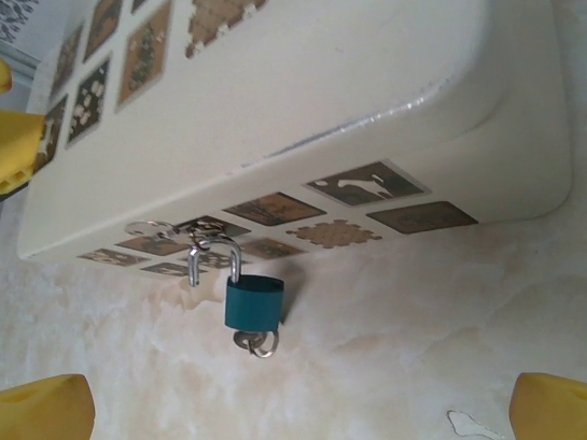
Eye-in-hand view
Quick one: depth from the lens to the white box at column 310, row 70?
about 98 mm
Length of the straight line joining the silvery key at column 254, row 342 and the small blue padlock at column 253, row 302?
about 26 mm
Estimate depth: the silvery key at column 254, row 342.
about 192 mm
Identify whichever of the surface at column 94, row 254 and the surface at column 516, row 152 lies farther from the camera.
the surface at column 94, row 254
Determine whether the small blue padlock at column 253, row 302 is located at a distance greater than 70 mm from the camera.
yes
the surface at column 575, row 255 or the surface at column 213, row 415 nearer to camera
the surface at column 575, row 255
